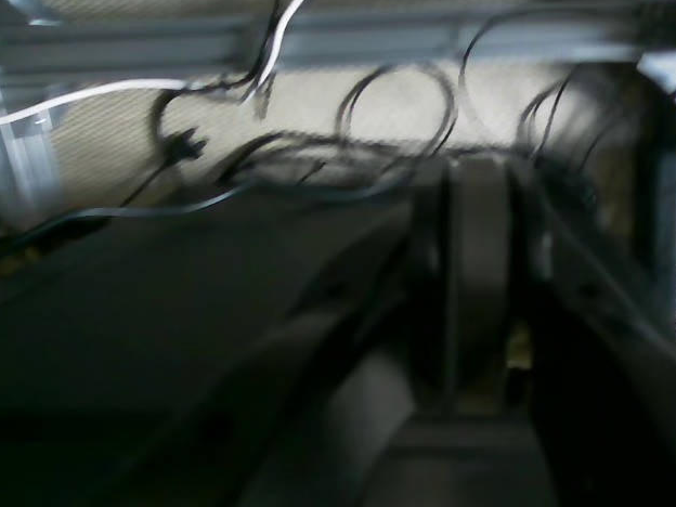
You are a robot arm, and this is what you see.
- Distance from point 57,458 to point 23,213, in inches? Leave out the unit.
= 21.7
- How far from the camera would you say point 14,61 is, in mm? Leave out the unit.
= 770
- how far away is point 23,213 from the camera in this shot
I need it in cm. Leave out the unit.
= 82.1
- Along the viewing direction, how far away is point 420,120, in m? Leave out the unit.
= 0.696
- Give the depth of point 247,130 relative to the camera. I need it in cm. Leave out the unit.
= 76.1
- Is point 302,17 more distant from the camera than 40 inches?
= No
